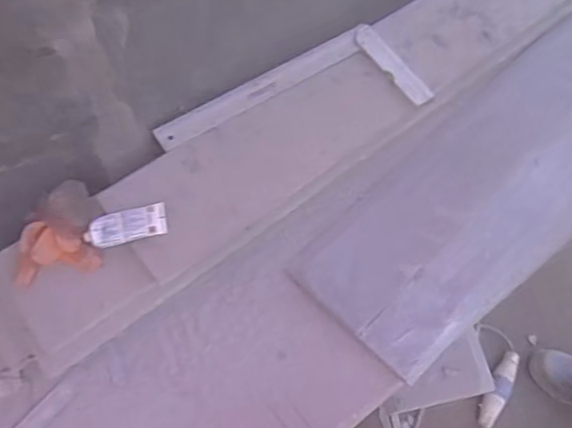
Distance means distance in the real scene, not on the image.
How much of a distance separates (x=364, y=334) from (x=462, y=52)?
0.45 m

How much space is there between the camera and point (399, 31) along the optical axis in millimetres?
837

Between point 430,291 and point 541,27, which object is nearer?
point 430,291

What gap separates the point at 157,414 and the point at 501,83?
703mm

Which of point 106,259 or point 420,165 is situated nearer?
point 106,259

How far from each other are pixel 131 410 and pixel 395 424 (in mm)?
879

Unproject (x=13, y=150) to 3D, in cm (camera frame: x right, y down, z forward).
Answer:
(-30.7, -7.2, 63.2)

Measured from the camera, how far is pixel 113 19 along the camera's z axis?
0.59 meters

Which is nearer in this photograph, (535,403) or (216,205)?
(216,205)

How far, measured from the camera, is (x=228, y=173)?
28.80 inches

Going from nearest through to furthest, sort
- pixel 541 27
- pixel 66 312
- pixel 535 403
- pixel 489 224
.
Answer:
pixel 66 312
pixel 489 224
pixel 541 27
pixel 535 403

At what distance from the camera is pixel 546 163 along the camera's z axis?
805 mm

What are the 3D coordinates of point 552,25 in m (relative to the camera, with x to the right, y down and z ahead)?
(0.451, -0.319, 0.923)

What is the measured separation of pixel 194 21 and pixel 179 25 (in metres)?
0.03

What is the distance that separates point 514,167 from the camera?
79.6 cm

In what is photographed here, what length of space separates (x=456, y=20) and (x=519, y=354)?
3.183 ft

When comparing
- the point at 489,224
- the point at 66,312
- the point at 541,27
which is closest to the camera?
the point at 66,312

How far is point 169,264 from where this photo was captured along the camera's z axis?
683 mm

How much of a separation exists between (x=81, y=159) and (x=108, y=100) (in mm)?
91

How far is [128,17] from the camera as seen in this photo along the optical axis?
605mm

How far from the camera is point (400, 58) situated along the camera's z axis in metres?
0.81

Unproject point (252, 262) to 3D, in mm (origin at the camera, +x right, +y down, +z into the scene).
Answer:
(-45, 65, 750)

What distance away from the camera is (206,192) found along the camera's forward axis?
721mm
